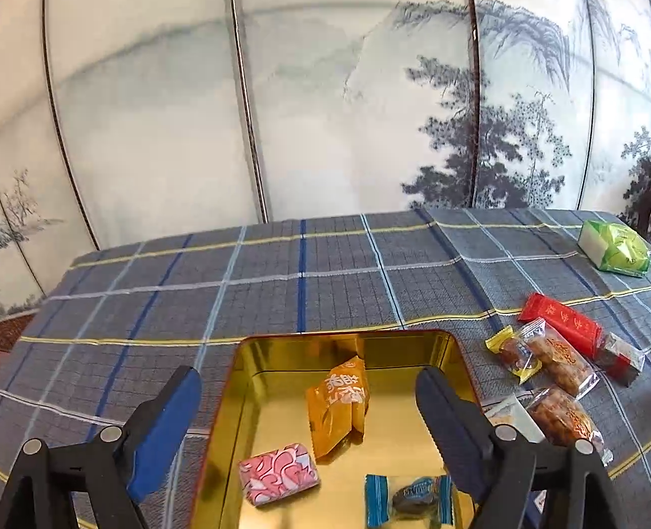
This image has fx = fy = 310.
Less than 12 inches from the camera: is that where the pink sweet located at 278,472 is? yes
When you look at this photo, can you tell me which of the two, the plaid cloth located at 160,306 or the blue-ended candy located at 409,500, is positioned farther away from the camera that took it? The plaid cloth, I'd say.
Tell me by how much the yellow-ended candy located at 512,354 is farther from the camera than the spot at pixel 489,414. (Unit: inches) The yellow-ended candy located at 512,354 is farther by 1.8 inches.
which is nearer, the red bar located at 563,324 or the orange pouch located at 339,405 That's the orange pouch.
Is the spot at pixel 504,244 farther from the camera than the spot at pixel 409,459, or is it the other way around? The spot at pixel 504,244 is the more distant one.
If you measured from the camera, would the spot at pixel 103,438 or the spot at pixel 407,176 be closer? The spot at pixel 103,438 is closest.
